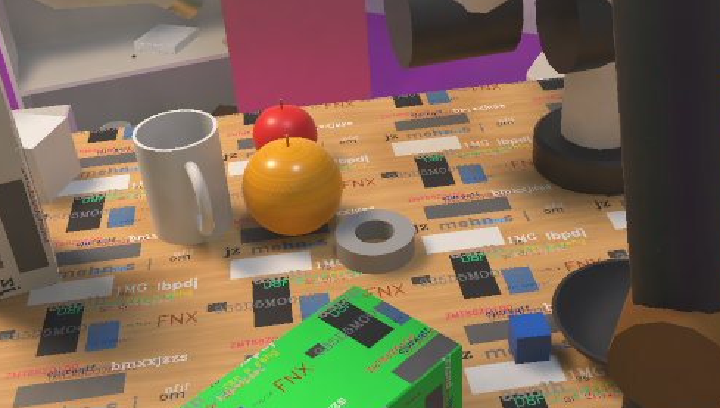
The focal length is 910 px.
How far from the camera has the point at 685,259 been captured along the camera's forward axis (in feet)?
1.30

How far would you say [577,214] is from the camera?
771mm

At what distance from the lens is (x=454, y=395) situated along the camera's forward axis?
1.255 ft

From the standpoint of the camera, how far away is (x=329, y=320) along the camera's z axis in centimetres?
38.9

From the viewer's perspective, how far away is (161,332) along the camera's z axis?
679 millimetres

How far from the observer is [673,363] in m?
0.42

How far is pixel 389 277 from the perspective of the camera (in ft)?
2.35

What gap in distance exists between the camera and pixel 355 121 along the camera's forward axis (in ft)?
3.06

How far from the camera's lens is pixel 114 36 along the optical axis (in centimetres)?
259.2
